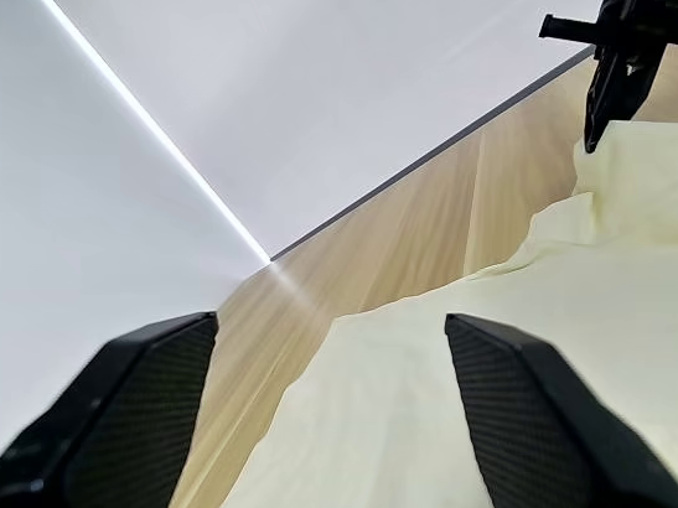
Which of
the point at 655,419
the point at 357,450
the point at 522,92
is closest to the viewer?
the point at 655,419

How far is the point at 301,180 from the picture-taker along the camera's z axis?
865 millimetres

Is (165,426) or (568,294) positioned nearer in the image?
(165,426)

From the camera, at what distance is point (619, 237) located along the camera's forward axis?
25.9cm

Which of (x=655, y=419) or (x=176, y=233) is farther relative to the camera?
(x=176, y=233)

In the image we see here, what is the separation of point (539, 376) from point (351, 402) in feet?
0.79

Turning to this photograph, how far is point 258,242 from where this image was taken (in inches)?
38.42

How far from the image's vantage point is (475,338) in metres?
0.09

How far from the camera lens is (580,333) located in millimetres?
213

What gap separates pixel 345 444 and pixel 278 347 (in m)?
0.22

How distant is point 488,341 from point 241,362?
1.552 feet

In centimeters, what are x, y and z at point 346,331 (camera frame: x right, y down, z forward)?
(0.8, 8.0, 37.9)

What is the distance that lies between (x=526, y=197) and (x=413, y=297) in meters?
0.15

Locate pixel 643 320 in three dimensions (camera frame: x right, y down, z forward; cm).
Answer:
(15.7, 3.5, 19.8)

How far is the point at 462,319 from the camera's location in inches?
3.75

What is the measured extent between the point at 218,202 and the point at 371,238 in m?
0.51

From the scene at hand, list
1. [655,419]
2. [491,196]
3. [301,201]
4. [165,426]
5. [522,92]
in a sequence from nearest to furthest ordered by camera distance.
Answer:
[165,426] → [655,419] → [491,196] → [522,92] → [301,201]

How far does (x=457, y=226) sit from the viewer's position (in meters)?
0.43

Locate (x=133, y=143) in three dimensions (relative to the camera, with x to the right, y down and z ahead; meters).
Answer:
(-0.452, -0.243, 0.827)

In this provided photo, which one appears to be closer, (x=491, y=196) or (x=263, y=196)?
(x=491, y=196)

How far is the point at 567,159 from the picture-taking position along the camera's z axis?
401mm

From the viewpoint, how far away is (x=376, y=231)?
59.1cm

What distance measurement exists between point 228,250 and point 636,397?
0.85 metres
